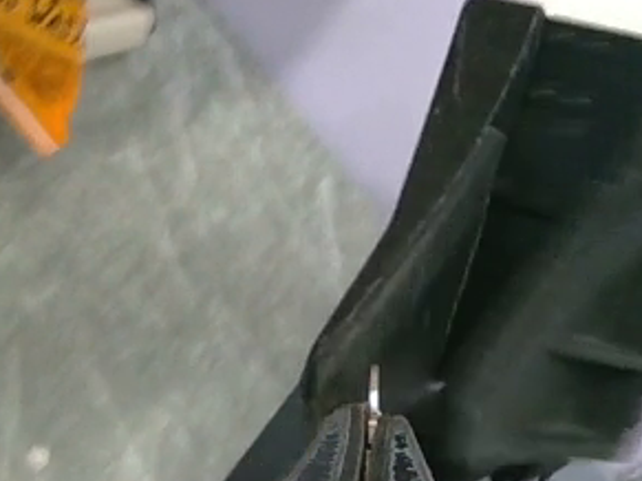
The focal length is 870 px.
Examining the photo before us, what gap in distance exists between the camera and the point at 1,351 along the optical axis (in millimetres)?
398

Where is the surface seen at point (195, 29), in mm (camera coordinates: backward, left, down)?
(-695, 94, -160)

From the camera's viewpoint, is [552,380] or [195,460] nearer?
[552,380]

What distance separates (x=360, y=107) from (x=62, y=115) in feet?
1.262

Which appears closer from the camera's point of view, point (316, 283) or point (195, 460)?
point (195, 460)

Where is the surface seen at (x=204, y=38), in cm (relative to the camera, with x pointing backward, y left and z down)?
(-70.0, 8.8, -15.5)

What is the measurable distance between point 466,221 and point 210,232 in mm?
377

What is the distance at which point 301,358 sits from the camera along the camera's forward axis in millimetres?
553

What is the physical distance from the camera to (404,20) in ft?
2.397

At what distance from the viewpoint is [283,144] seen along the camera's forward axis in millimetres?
696

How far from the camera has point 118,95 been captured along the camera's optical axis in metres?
0.573

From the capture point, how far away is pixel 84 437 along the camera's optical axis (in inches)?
15.80

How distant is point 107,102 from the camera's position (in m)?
0.562

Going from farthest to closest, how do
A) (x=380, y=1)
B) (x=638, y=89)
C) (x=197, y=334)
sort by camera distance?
(x=380, y=1) > (x=197, y=334) > (x=638, y=89)

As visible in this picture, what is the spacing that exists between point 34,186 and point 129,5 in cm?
17.0

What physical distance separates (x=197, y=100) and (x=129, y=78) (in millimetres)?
58

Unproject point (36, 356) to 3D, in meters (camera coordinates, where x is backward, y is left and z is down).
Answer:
(-0.410, 0.130, 0.054)

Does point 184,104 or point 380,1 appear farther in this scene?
point 380,1

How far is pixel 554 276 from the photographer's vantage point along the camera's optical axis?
0.173 meters

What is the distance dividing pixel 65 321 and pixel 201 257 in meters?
0.121

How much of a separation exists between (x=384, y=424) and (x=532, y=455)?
6.1cm

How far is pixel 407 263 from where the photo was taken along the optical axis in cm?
17.7

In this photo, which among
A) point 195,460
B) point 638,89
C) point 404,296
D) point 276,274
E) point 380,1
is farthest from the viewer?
point 380,1
